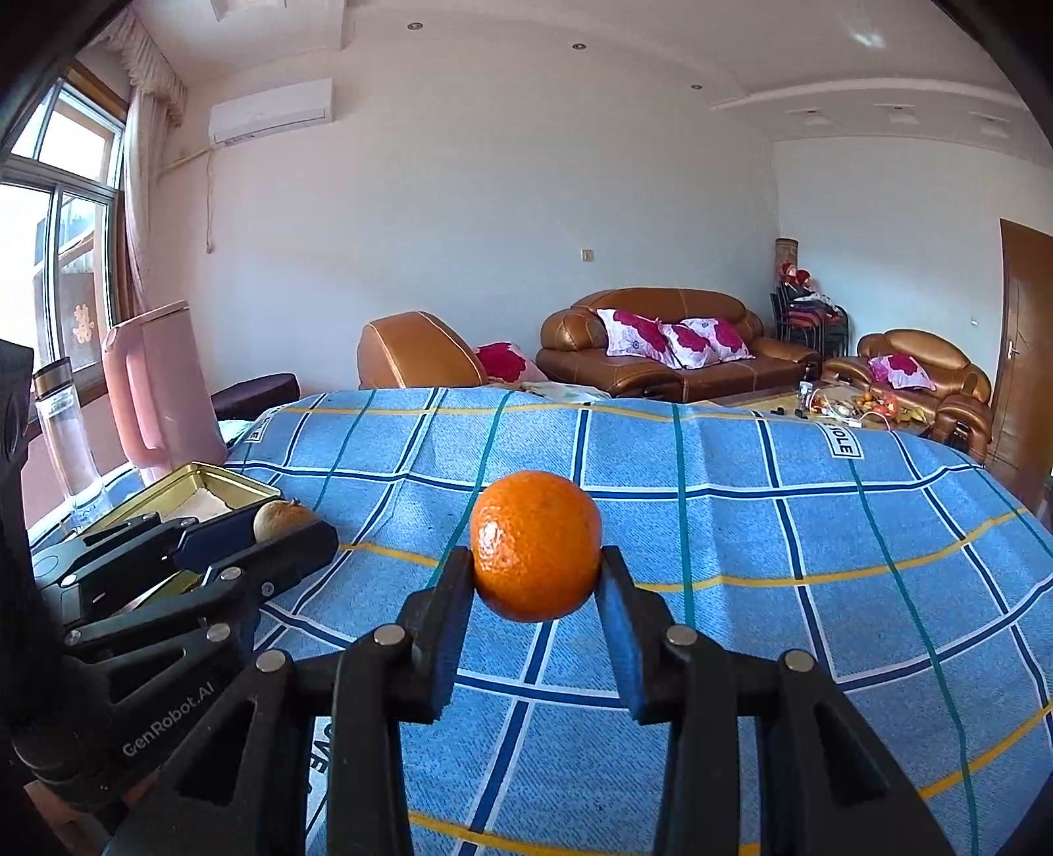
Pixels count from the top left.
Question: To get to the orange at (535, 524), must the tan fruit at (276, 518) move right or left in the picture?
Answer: right

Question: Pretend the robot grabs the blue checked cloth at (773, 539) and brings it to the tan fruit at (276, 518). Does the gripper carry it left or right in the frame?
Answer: left

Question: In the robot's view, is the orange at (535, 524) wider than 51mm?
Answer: no

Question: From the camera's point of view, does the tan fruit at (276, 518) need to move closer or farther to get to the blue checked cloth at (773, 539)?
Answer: farther

